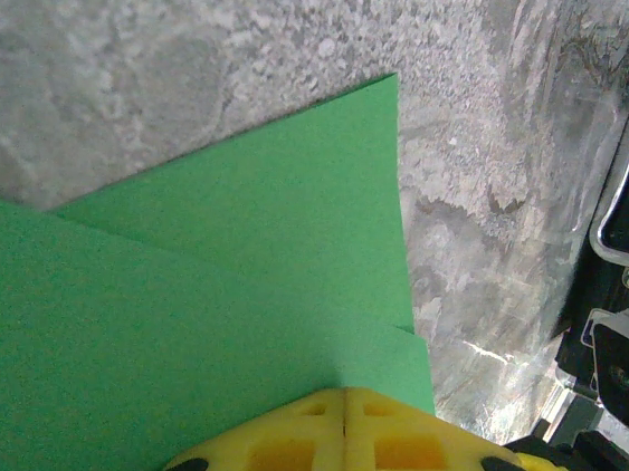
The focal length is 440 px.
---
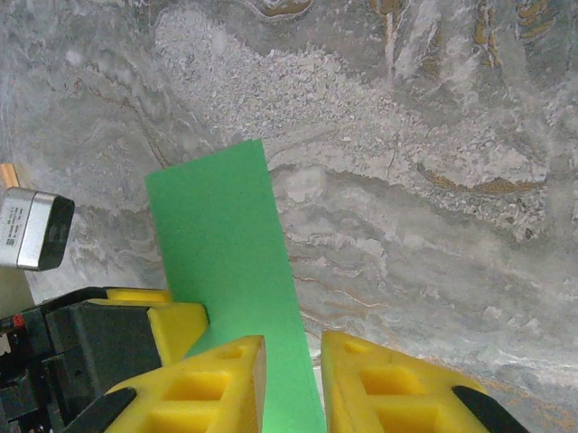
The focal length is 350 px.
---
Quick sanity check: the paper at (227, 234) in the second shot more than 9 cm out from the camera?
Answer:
yes
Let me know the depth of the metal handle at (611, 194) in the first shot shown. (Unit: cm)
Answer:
approx. 27.2 cm
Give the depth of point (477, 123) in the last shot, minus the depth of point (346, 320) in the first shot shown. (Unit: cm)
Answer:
3.3 cm
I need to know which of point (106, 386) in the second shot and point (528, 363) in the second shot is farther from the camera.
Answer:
point (106, 386) in the second shot
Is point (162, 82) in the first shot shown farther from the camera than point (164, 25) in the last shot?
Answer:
no
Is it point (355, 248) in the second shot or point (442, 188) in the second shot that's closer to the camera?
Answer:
point (442, 188) in the second shot
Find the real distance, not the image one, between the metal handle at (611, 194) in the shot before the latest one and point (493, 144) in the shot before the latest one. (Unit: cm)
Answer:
approx. 20.9 cm
